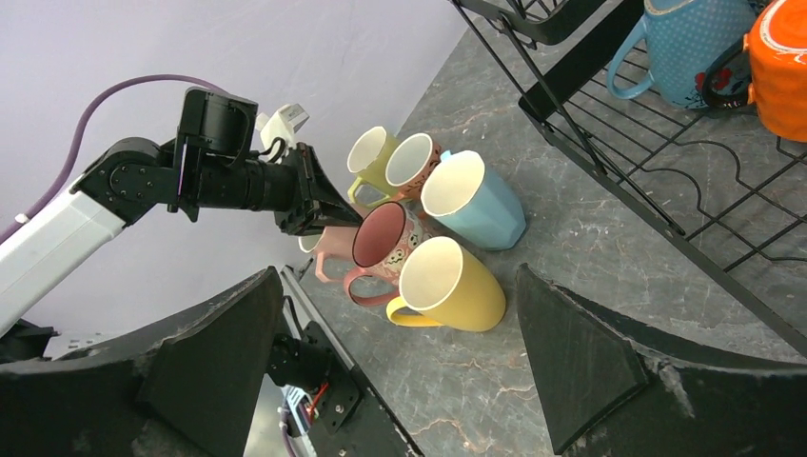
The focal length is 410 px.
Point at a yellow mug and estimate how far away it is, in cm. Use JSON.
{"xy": [455, 305], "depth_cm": 39.2}
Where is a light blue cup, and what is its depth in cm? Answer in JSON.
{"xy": [469, 199], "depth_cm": 40.9}
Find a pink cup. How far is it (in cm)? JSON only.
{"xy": [390, 233], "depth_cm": 47.0}
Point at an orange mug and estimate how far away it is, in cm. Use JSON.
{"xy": [775, 42], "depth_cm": 27.6}
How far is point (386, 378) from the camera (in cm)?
52.6
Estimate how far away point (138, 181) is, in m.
0.377
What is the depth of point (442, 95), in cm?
75.8
